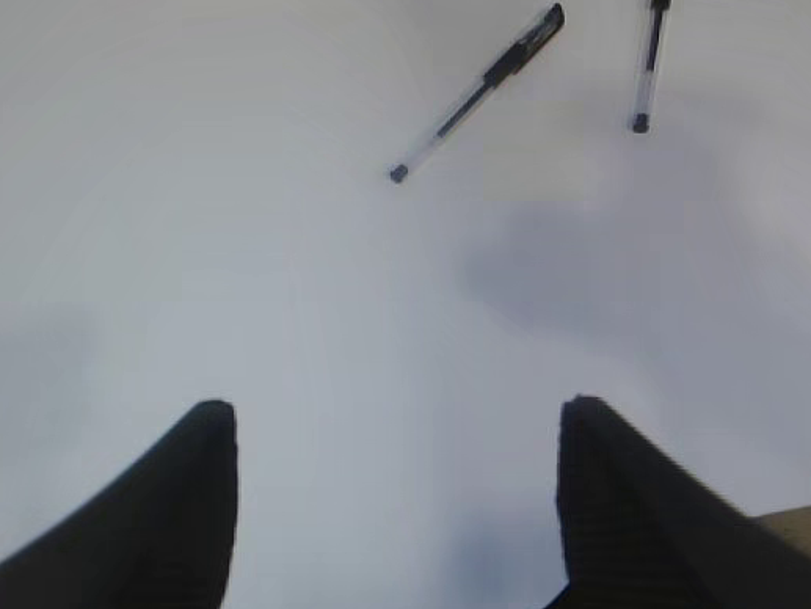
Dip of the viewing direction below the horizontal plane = 77°
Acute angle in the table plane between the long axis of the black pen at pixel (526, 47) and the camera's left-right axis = 46°
